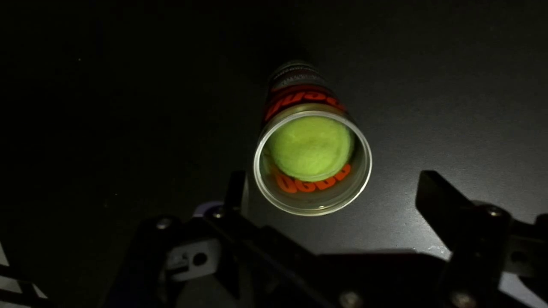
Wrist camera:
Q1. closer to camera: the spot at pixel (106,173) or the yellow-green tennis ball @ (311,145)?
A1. The yellow-green tennis ball @ (311,145).

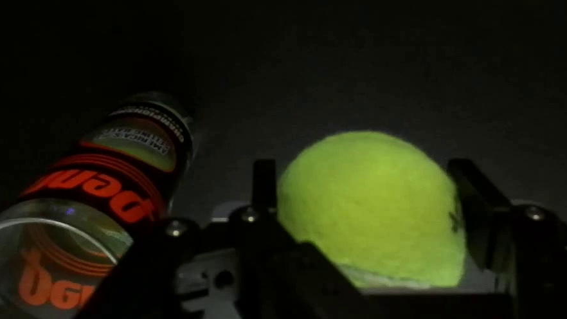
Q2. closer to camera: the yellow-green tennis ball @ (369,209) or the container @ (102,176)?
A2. The yellow-green tennis ball.

